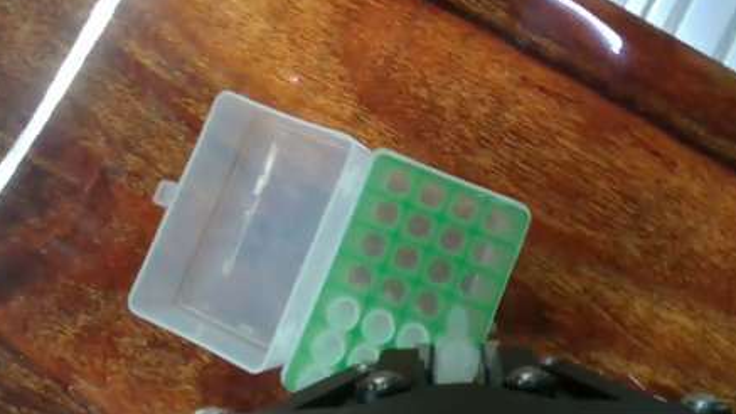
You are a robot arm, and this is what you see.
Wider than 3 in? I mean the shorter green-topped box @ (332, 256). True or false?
true

